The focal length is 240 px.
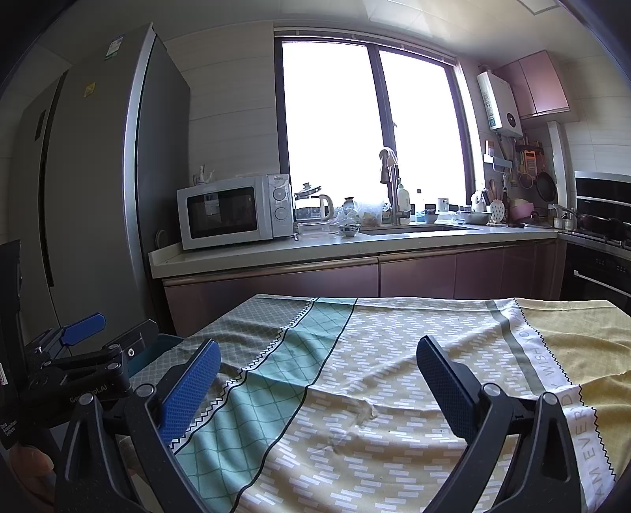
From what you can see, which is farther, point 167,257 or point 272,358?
point 167,257

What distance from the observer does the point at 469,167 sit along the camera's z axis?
1.491 meters

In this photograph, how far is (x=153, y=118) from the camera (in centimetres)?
62.3

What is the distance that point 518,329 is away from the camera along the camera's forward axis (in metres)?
0.299

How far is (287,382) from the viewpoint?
0.261 m

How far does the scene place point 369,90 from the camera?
1253 millimetres

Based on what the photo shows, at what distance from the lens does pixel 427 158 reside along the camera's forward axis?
1448mm

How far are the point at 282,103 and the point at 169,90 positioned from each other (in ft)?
2.309

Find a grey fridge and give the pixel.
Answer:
(91, 197)

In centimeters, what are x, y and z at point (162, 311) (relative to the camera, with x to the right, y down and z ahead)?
(-53.5, 12.9, 71.0)

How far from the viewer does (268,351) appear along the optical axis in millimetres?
345

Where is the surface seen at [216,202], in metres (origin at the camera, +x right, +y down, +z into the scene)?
(-0.383, -0.272, 0.840)

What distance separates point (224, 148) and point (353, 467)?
4.503 feet

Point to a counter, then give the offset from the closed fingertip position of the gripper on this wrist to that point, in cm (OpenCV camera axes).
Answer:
(355,245), offset (12.0, -12.7, 62.8)

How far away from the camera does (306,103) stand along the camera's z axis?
1.233 metres

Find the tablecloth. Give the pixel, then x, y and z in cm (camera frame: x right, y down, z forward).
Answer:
[394,375], at (9.5, 12.4, 26.7)

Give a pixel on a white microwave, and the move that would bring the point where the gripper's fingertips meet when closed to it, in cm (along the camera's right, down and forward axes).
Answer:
(233,211), offset (-31.7, -27.0, 72.6)

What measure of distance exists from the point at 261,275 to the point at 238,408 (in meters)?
0.530

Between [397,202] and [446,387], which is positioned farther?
[397,202]

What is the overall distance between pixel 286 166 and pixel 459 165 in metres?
1.305

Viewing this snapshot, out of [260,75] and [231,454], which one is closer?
[231,454]

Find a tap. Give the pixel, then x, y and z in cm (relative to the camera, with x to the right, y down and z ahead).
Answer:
(385, 172), at (32.3, -47.8, 104.5)
